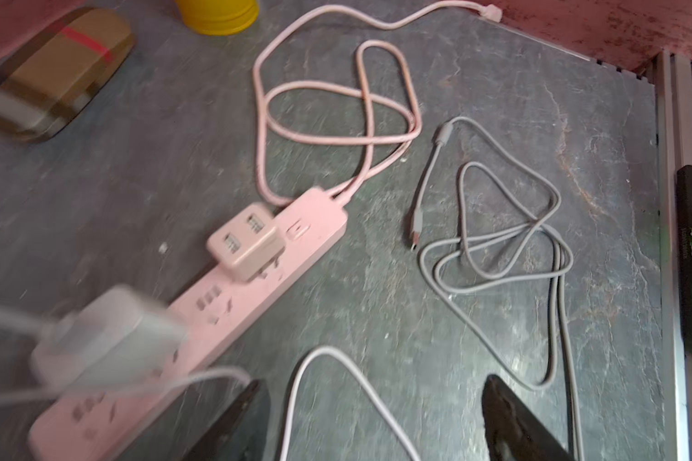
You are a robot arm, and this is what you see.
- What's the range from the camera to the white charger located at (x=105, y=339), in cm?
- That's 15.2 centimeters.
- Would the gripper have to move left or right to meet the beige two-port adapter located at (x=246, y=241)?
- Pretty sure it's left.
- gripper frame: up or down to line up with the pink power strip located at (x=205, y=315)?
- It's down in the gripper's frame.
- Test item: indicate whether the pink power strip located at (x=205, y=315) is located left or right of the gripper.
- Left, no doubt.
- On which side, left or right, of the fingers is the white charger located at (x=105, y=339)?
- left
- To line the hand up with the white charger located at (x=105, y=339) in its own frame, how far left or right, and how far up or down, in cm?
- Go 13.4 centimeters left and 3.2 centimeters down.
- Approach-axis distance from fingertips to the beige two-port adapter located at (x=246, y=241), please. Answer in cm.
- 10.6 centimeters along the approach axis.
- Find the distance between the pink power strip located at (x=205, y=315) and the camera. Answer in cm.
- 21.5 centimeters, roughly.
